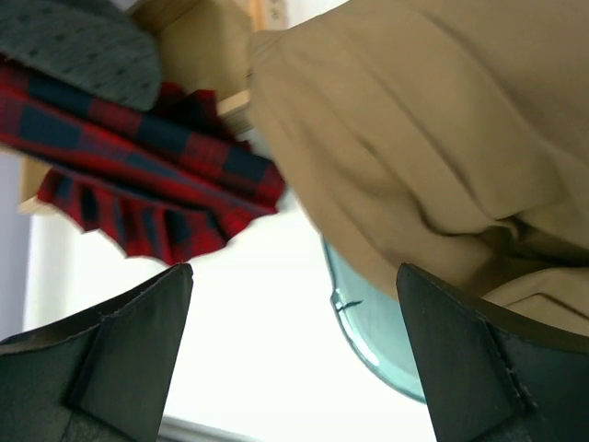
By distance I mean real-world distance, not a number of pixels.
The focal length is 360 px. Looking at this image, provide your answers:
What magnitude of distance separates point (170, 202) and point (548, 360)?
1.242 feet

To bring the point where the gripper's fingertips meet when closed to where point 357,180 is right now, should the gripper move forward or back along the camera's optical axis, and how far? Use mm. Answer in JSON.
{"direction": "forward", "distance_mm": 105}

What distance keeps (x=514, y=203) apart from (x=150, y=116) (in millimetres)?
299

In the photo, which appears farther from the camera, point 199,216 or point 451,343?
point 199,216

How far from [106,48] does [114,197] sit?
0.25 meters

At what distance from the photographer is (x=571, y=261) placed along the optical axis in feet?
0.77

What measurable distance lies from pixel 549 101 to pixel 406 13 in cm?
10.7

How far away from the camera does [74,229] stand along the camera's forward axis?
639mm

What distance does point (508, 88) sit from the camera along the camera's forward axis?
0.659ft

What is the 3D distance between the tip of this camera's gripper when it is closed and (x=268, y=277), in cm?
25.8

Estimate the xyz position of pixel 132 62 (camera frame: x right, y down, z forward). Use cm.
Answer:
(-14.6, -14.3, 31.4)

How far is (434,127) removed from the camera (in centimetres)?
22.1

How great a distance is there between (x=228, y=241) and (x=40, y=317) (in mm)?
483

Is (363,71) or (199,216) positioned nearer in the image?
(363,71)

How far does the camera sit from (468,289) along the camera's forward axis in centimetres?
23.2

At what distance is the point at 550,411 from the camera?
0.06 metres

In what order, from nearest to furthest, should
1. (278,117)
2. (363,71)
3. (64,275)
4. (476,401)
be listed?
(476,401) < (363,71) < (278,117) < (64,275)

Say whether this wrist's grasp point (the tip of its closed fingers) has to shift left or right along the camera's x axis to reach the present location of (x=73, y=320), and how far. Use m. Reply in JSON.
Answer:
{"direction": "left", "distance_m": 0.053}

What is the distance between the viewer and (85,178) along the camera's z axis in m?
0.34

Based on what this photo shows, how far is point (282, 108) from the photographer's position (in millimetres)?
291

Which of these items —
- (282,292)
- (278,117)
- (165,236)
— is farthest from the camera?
(165,236)

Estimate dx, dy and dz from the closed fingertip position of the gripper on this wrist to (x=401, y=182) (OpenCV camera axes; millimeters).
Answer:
(72, -48, 96)

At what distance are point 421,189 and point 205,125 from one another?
0.884 feet

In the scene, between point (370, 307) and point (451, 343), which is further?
point (370, 307)

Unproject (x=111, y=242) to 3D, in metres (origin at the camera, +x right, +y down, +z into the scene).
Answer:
(-0.296, 0.028, 0.569)

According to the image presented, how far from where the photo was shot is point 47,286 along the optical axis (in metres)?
0.67

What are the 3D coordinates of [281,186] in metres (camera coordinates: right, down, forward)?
(-0.018, -0.041, 0.386)
